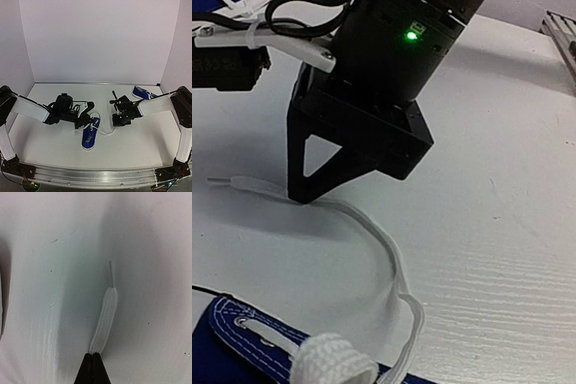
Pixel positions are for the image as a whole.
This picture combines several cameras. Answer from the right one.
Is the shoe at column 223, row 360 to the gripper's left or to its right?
Left.
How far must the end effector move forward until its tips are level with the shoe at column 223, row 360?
Approximately 1.2 inches.
